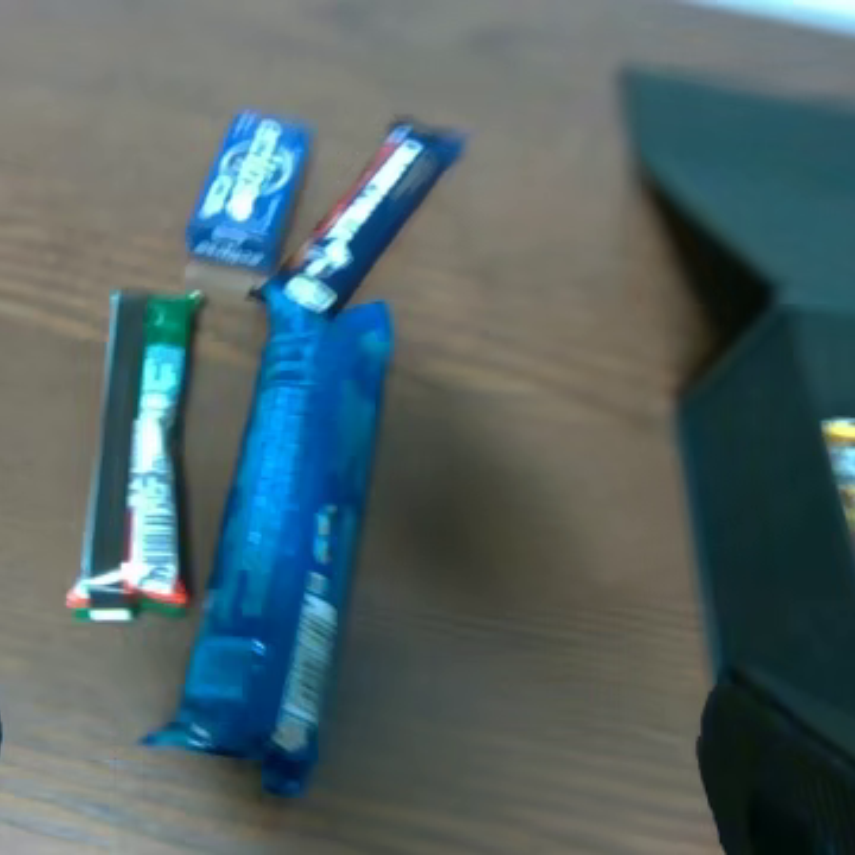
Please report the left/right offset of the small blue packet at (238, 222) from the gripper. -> That's 45 mm to the left.
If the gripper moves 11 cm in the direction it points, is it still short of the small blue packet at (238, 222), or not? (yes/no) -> Yes
